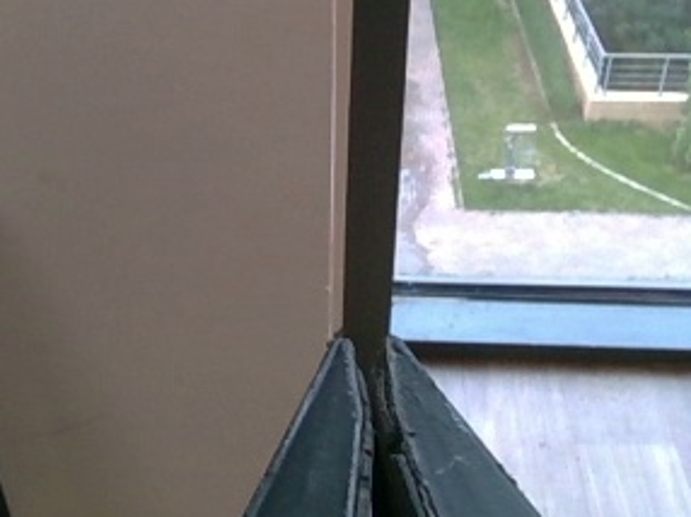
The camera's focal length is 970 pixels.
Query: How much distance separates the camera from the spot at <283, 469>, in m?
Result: 0.08 m
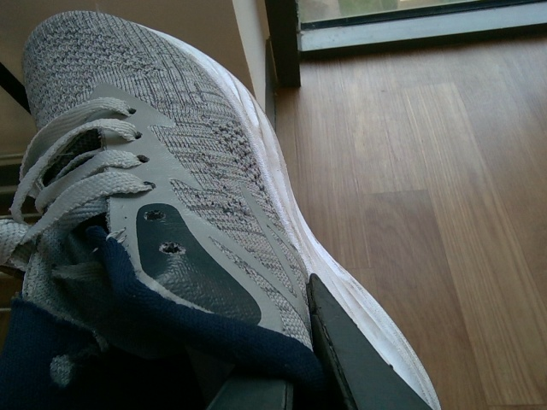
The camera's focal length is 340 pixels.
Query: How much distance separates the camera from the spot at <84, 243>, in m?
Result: 0.09 m
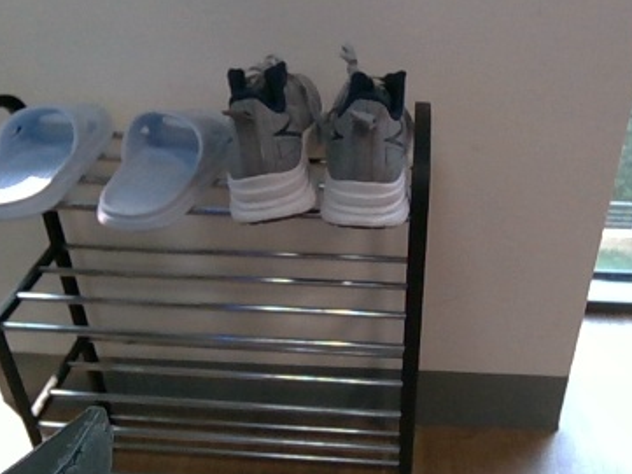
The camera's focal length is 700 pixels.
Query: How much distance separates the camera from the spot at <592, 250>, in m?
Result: 0.87 m
